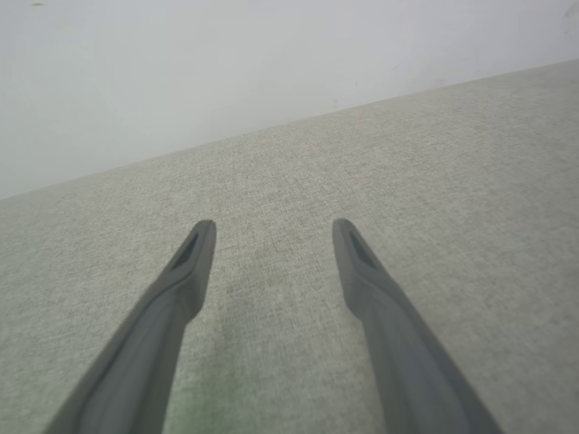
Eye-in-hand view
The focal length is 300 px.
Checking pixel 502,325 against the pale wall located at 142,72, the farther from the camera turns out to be the pale wall located at 142,72.
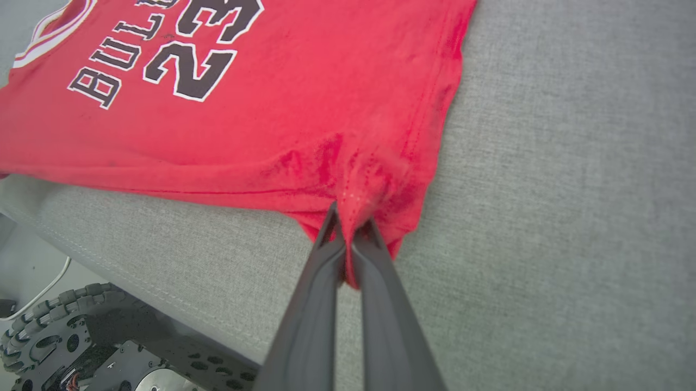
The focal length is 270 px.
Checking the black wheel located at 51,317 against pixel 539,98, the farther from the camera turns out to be the black wheel located at 51,317.
